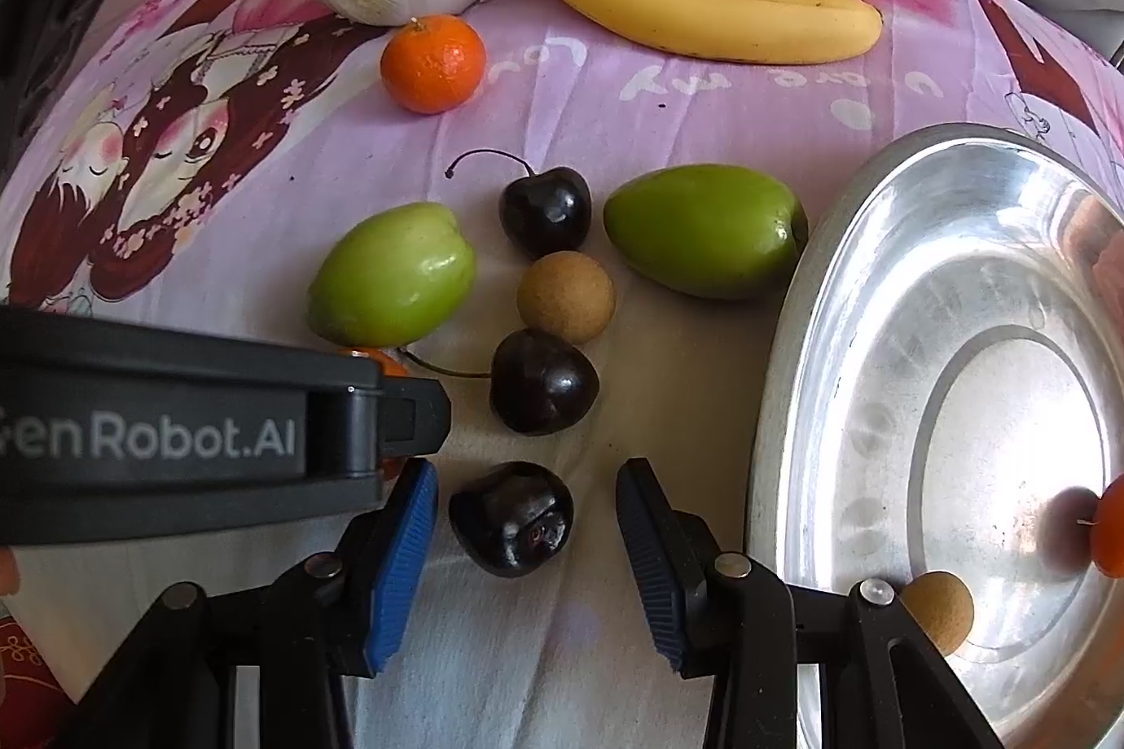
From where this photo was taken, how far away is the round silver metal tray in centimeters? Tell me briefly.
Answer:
Somewhere near 11cm.
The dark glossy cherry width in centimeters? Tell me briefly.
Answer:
Roughly 3cm.
